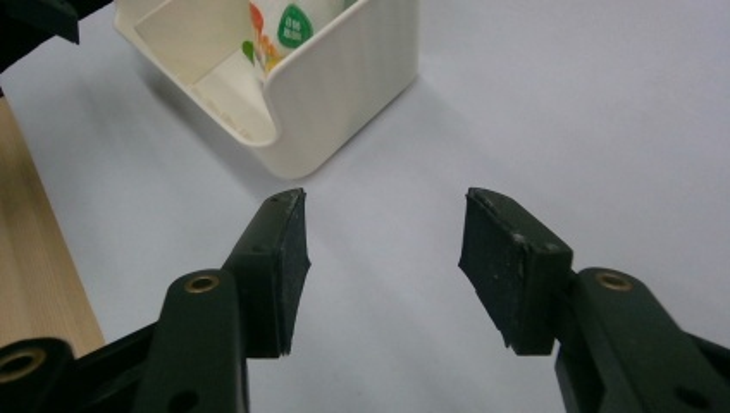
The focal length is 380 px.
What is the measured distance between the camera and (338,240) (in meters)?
0.220

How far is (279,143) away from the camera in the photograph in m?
0.205

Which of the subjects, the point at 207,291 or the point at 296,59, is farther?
the point at 296,59

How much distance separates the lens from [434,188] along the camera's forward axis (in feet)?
0.731

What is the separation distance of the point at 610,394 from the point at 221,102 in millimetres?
314

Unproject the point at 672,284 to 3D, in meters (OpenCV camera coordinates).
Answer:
(0.141, 0.036, 0.170)

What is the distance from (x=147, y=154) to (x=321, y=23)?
17.6 cm

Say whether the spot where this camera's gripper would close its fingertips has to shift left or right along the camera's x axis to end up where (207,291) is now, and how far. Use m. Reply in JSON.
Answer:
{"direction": "left", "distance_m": 0.037}

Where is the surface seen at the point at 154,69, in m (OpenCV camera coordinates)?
(-0.204, -0.132, 0.360)

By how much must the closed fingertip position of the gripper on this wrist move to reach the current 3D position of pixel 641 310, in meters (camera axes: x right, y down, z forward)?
(0.036, 0.010, -0.052)

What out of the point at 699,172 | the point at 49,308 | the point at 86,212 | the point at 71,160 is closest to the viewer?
the point at 699,172

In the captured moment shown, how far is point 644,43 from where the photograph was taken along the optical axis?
0.242 m

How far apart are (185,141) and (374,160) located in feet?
0.523

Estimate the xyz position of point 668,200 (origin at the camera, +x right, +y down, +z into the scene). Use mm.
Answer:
(156, -3, 190)

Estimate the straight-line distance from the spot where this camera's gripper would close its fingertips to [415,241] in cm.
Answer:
9.8

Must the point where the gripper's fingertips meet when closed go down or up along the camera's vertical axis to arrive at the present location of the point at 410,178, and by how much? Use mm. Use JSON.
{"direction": "up", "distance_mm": 24}

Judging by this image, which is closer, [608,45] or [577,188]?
[577,188]

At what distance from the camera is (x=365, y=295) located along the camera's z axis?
19.9 centimetres

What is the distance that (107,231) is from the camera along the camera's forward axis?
26.7cm

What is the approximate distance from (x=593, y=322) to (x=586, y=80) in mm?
230

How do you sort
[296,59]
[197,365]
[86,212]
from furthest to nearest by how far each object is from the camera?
[86,212] → [296,59] → [197,365]

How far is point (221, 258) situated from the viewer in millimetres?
231

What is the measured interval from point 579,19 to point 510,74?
0.070 m

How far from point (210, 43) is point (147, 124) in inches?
3.46

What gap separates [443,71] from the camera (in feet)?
0.885

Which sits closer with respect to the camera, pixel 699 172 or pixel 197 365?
pixel 197 365

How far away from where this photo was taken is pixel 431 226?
21.1 centimetres
